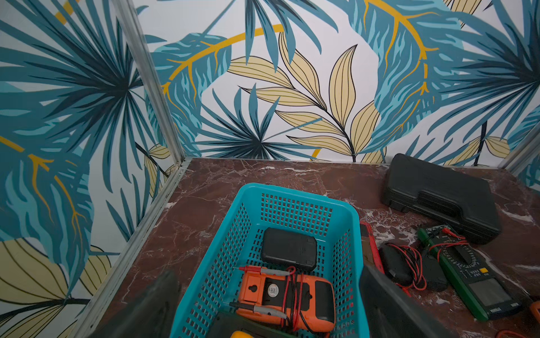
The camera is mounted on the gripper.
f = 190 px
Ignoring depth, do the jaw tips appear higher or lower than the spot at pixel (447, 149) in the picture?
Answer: lower
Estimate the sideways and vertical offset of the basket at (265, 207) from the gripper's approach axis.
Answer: 1.0 centimetres to the left; 20.5 centimetres down
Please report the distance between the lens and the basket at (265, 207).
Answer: 46.9 centimetres
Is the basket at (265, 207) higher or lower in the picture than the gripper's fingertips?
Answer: higher
